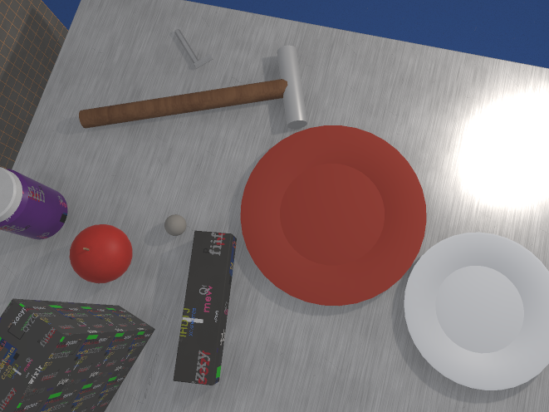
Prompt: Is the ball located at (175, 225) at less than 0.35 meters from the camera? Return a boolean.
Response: False

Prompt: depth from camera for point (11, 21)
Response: Around 0.780 meters

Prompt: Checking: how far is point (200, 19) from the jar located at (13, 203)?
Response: Around 0.360 meters

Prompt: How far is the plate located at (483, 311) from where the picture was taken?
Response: Around 0.545 meters

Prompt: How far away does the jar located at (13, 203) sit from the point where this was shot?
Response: Around 0.524 meters

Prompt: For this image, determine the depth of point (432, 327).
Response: Around 0.542 meters

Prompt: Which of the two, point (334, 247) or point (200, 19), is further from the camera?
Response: Point (200, 19)

